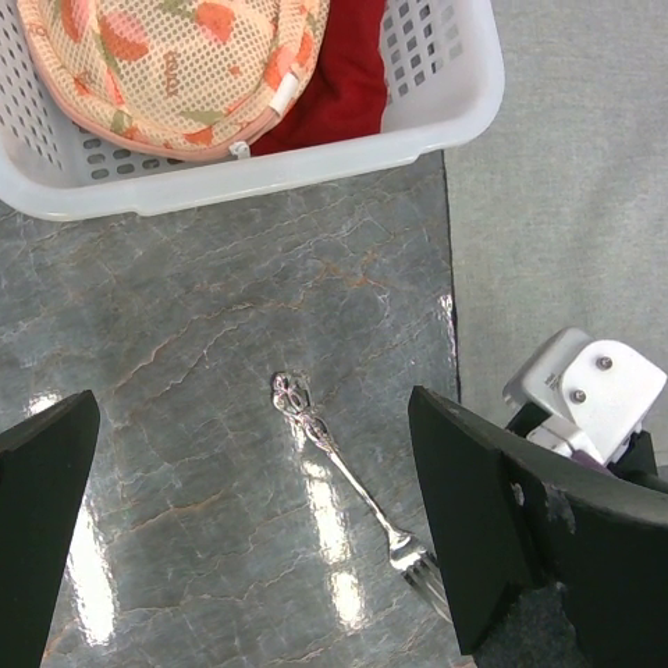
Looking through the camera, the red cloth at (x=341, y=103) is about 12.6 inches away.
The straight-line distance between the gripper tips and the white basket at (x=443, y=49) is 10.1 inches.
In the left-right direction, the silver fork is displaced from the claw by 4.2 inches to the right.
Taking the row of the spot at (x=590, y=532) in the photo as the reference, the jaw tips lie above it.
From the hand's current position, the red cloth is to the right.
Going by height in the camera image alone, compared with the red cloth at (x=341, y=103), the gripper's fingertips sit lower.
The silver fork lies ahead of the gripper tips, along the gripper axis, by 1.5 inches.
